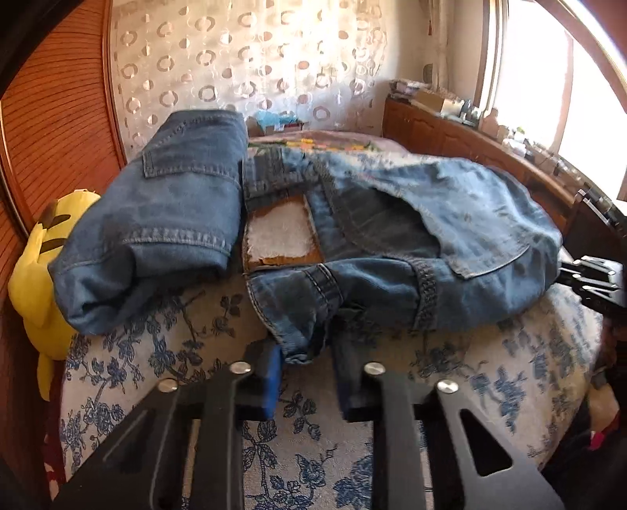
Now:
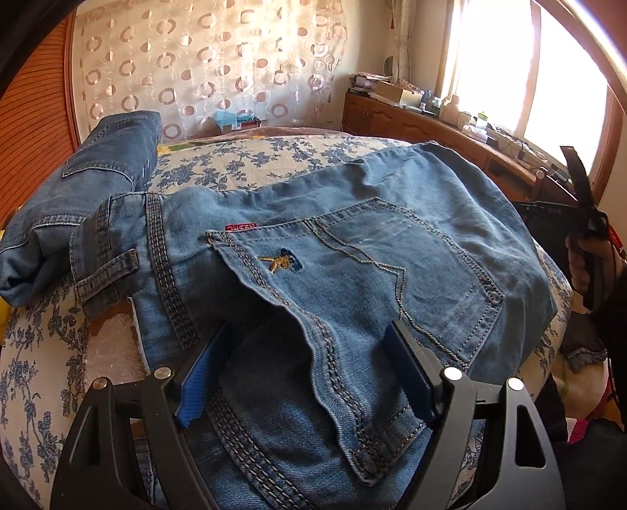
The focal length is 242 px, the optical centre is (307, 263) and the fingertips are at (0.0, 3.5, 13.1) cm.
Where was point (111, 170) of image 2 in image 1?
[219, 175]
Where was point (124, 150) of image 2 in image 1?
[226, 152]
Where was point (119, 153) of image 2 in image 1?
[221, 155]
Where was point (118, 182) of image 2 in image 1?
[230, 190]
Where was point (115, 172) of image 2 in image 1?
[225, 177]
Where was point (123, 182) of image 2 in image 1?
[235, 191]
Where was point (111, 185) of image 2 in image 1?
[225, 193]
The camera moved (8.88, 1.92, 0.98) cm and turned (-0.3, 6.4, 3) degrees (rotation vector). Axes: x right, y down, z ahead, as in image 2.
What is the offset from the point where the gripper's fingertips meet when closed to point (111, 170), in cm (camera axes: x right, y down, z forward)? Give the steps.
Same point in image 1: (219, 175)
Lens distortion: too large to triangulate
Depth by eye ≈ 15.5 cm
Right of the camera ≈ -18.1 cm
Down from the camera ≈ -8.5 cm
Offset = (right, down, depth) - fingertips = (-18.1, -8.5, 15.5) - (0.0, 3.5, 13.1) = (-18.1, -12.0, 2.4) cm
Is that point where the fingertips would close? no
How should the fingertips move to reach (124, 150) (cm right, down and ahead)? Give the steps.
Same point in image 1: (226, 152)
Lens distortion: too large to triangulate
Depth by eye ≈ 17.5 cm
Right of the camera ≈ -18.9 cm
Down from the camera ≈ -11.6 cm
Offset = (right, down, depth) - fingertips = (-18.9, -11.6, 17.5) - (0.0, 3.5, 13.1) = (-18.9, -15.1, 4.4) cm
Is that point where the fingertips would close? no
